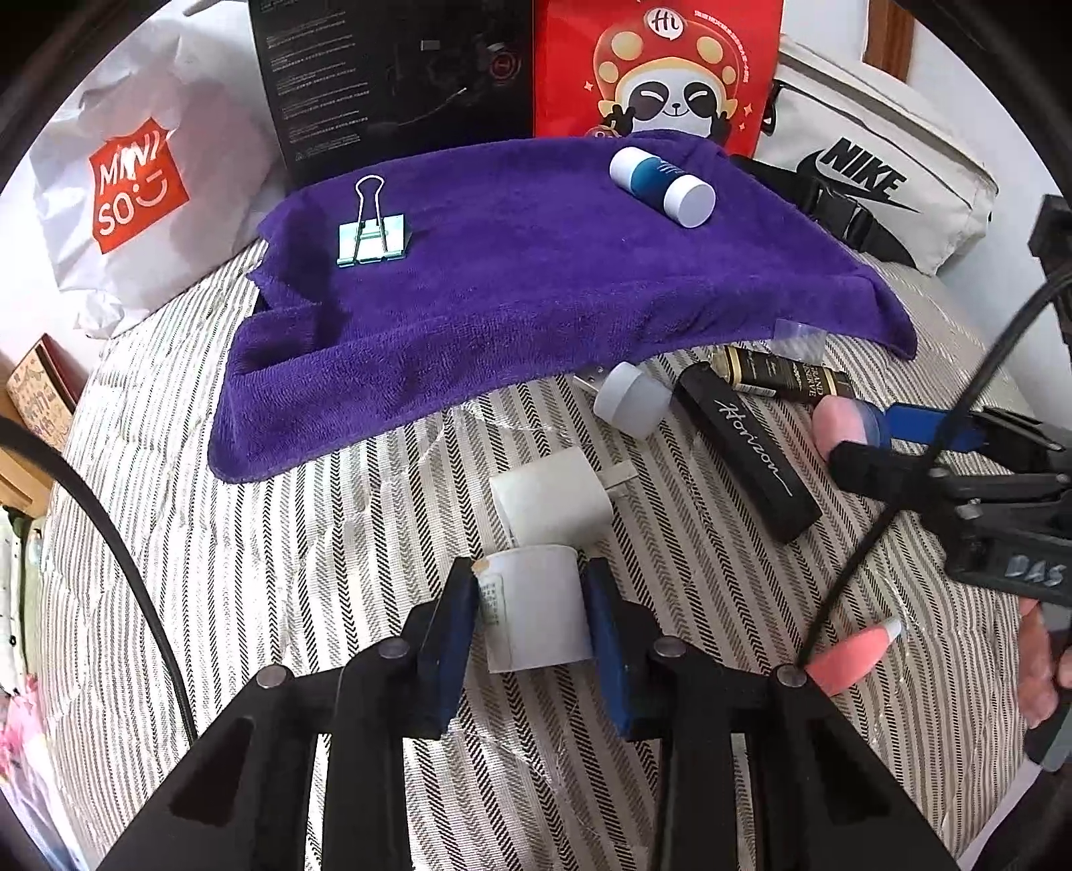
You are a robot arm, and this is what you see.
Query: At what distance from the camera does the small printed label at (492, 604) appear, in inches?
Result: 3.9 inches.
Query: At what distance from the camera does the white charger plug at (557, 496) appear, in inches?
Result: 4.4 inches.
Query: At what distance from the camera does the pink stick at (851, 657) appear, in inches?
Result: 3.6 inches.
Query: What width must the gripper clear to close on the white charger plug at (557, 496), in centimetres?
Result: That'd be about 2.8 centimetres.
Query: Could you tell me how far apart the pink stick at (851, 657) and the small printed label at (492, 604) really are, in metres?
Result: Approximately 0.119 metres.
